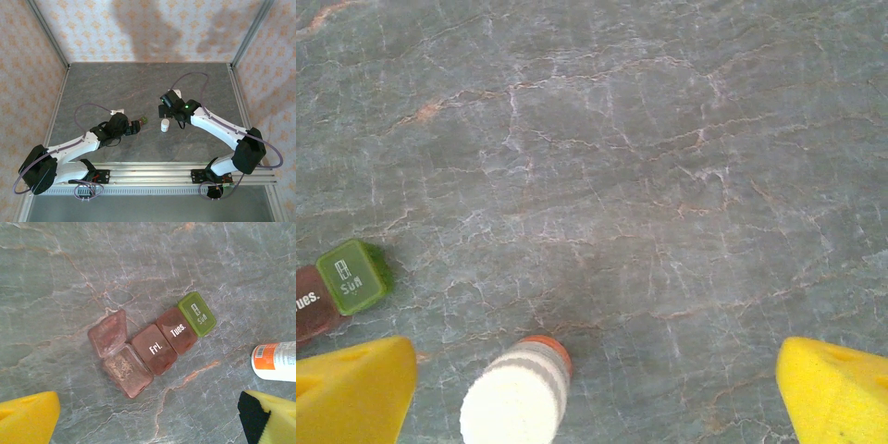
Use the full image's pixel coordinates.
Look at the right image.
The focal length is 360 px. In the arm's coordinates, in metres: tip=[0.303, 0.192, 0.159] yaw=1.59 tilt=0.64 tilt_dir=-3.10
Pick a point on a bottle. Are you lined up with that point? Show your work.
Bottle: pixel (518, 397)
Where the gripper would land, going straight down: (601, 314)
Gap right in the picture ≈ -0.035 m
Gap up in the picture ≈ -0.027 m
Picture right, in the arm's axes = (cos(yaw), sin(yaw)) = (cos(1.59), sin(1.59)) = (-0.019, 1.000)
Picture up, in the arm's axes = (-sin(yaw), cos(yaw)) = (-1.000, -0.019)
Move = gap right × picture right + gap up × picture up = -0.035 × (-0.019, 1.000) + (-0.027) × (-1.000, -0.019) = (0.028, -0.034) m
New position = tip + move = (0.303, 0.192) + (0.028, -0.034) = (0.331, 0.158) m
Distance to move = √(0.028² + (-0.034)²) = 0.044 m
Lined up (within 0.02 m)? 0.044 ≥ 0.02, so no
